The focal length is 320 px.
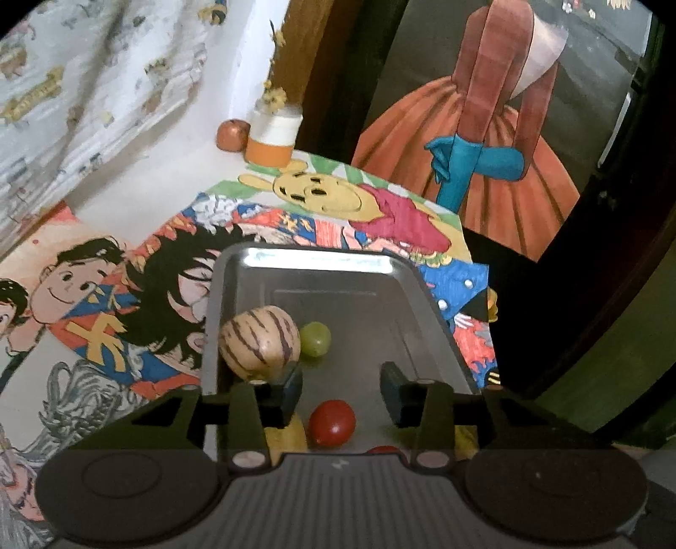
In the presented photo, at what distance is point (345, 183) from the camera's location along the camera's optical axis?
1.643 ft

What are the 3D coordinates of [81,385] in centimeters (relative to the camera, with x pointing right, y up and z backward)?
(-17.2, -6.2, -14.9)

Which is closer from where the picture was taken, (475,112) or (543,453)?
(543,453)

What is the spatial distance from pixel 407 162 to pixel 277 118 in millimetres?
406

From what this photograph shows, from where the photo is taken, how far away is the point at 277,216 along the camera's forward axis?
0.352 m

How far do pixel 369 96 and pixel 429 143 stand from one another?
184 millimetres

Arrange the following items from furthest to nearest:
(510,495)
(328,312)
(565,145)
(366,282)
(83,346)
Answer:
(565,145)
(366,282)
(328,312)
(83,346)
(510,495)

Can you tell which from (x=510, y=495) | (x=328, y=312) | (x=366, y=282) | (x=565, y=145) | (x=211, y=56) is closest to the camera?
(x=510, y=495)

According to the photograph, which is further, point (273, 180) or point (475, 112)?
point (475, 112)

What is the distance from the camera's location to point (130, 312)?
0.682ft

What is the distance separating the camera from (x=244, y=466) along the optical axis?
0.057 m

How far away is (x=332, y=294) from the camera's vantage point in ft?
0.953

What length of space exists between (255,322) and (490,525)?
165 millimetres

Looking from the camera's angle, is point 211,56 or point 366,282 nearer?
point 366,282

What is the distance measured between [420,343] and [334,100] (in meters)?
0.656

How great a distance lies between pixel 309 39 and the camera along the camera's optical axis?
1.359 feet

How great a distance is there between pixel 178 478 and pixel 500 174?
82.7 cm

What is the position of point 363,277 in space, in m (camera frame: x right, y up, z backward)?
(0.023, 0.016, -0.319)

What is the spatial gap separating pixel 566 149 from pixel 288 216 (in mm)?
718

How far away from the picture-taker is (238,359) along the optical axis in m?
0.178

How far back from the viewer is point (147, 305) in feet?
0.719

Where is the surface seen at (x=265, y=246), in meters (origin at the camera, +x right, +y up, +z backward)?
(-0.073, 0.045, -0.299)

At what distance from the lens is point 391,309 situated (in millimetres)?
295
